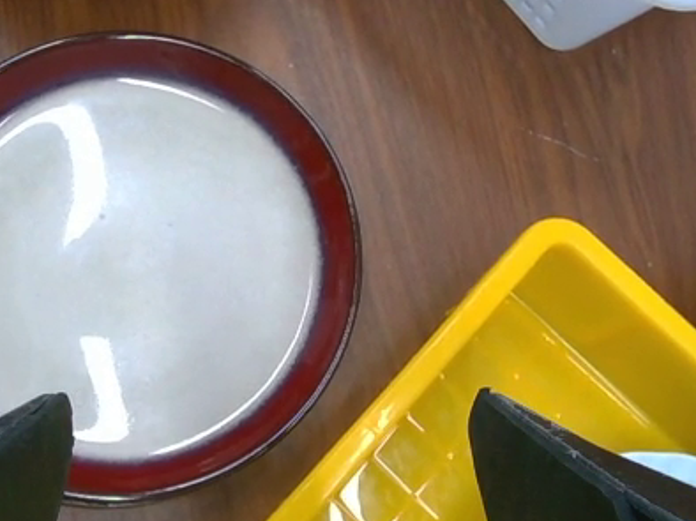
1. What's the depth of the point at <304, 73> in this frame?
Roughly 14.4 in.
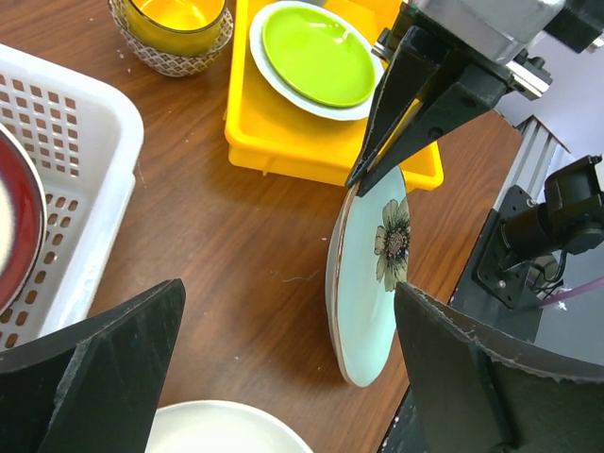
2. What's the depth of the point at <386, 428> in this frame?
Roughly 13.5 in.
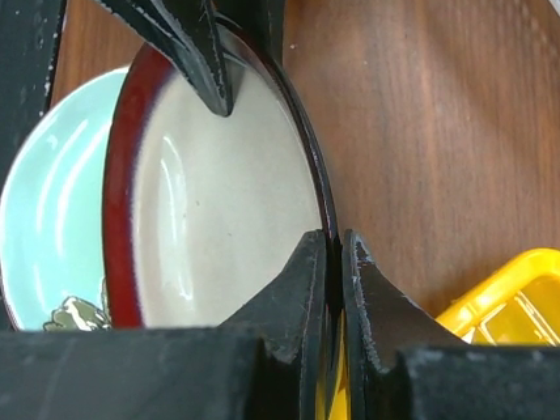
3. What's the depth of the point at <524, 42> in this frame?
Roughly 11.4 in.
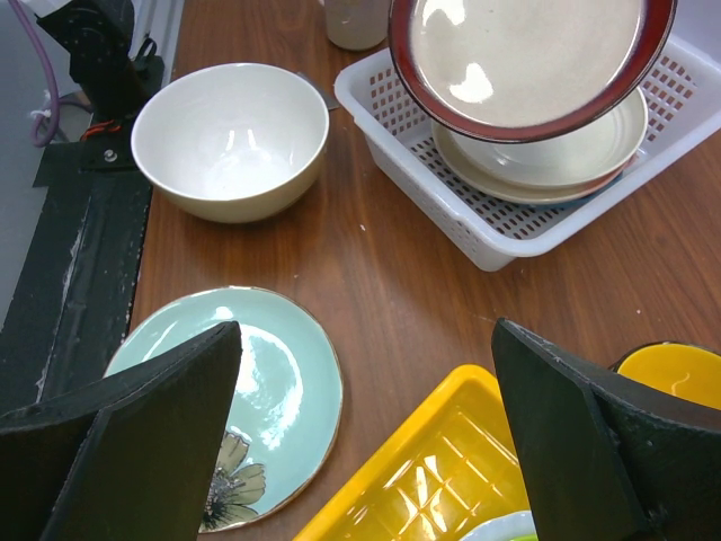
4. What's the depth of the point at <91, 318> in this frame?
Roughly 16.0 in.
